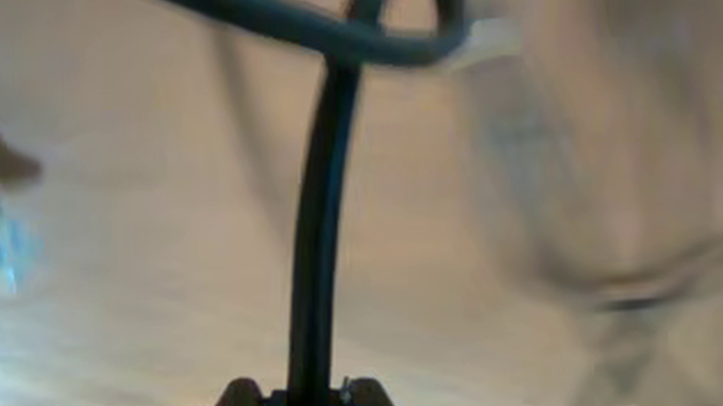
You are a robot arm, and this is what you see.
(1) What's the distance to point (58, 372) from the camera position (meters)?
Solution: 0.198 m
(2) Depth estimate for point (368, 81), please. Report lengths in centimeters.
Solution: 22.2 cm
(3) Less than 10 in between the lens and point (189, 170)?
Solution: yes
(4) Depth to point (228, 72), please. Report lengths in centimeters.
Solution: 19.4 cm
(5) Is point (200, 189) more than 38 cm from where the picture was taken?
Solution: no
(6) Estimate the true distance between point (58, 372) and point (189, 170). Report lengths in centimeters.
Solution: 6.5 cm
